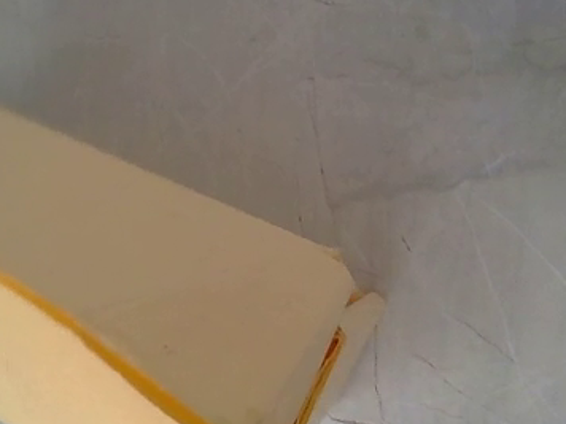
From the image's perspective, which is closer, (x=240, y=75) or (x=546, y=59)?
(x=546, y=59)

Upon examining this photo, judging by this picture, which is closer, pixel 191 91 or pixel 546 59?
pixel 546 59

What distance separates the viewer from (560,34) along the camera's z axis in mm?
184

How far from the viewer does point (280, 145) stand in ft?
0.673

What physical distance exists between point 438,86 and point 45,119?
138 millimetres

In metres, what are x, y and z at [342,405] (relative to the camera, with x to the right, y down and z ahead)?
(0.019, 0.064, 0.202)

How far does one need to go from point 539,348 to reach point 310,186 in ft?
0.279

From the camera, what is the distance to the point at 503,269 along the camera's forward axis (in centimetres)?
18.9

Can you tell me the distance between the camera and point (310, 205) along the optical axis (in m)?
0.203

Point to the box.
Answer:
(100,251)

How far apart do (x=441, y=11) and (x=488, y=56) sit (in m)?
0.020

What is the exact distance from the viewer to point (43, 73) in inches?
8.90

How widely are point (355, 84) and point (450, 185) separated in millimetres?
43

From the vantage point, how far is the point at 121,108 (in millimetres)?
219

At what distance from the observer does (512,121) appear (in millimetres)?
188

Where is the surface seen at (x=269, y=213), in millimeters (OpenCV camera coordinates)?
(-5, 1, 206)

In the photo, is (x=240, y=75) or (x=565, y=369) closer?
(x=565, y=369)

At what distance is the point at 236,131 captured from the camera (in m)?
0.209
